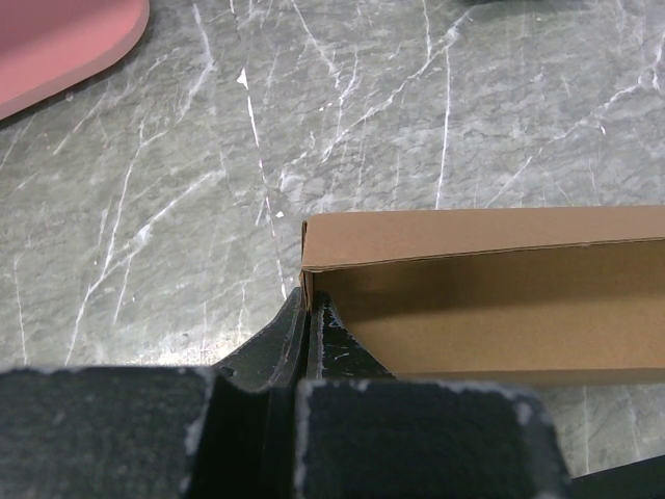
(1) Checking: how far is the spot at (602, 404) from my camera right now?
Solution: 0.312 m.
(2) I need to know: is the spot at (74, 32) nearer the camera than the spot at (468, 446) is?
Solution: No.
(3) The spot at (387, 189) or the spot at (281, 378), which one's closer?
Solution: The spot at (281, 378).
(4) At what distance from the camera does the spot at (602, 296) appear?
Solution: 0.162 m.
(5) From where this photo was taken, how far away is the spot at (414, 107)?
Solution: 0.409 m.
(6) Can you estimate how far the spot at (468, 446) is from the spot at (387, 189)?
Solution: 0.356 m.
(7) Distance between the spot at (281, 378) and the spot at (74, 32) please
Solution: 0.481 m.
